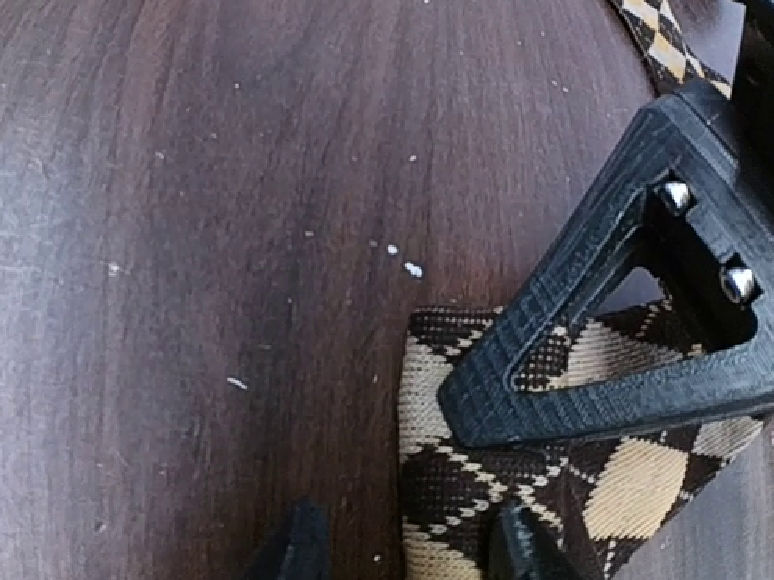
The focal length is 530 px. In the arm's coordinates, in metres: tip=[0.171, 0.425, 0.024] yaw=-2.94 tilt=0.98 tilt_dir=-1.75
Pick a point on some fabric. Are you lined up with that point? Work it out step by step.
Fabric: pixel (602, 497)
Spot straight below the gripper: (396, 519)
Gap right in the picture ≈ 0.062 m
Gap up in the picture ≈ 0.000 m
Picture right, in the arm's axes = (cos(yaw), sin(yaw)) = (cos(-2.94), sin(-2.94)) = (-0.980, -0.200)
Picture up, in the arm's axes = (-sin(yaw), cos(yaw)) = (0.200, -0.980)
Move = gap right × picture right + gap up × picture up = 0.062 × (-0.980, -0.200) + 0.000 × (0.200, -0.980) = (-0.061, -0.012) m
Goal = tip + move = (0.171, 0.425) + (-0.061, -0.012) = (0.110, 0.413) m
Length of the move = √((-0.061)² + (-0.012)²) = 0.062 m
Lined up (within 0.02 m)? 0.062 ≥ 0.02, so no
